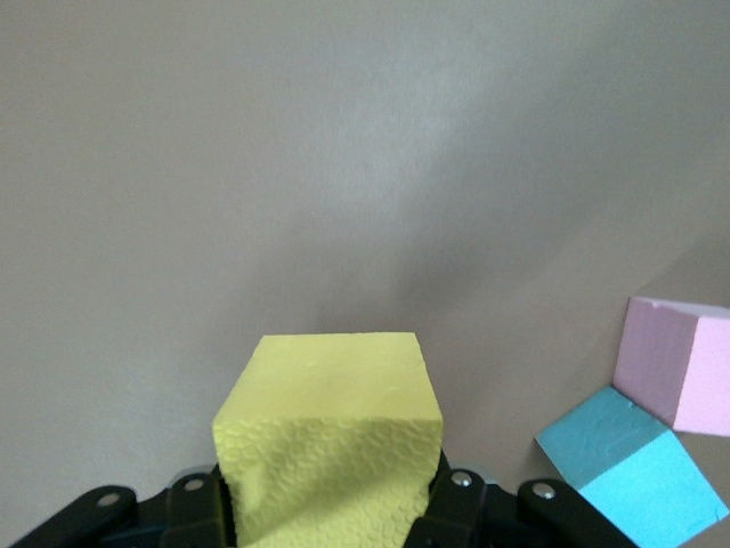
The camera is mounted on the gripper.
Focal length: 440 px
Depth of pixel (x=432, y=259) from the viewer? 272 millimeters
Depth of pixel (x=447, y=29) from the viewer? 255 millimeters
Depth of pixel (x=213, y=330) from the viewer? 279 millimeters
Depth of pixel (x=213, y=498) from the viewer? 108 millimeters
Depth of pixel (x=111, y=45) from the viewer? 258 millimeters
Depth of pixel (x=157, y=476) from the viewer? 292 millimeters
For this image, determine the depth of pixel (x=282, y=216). 270 millimeters
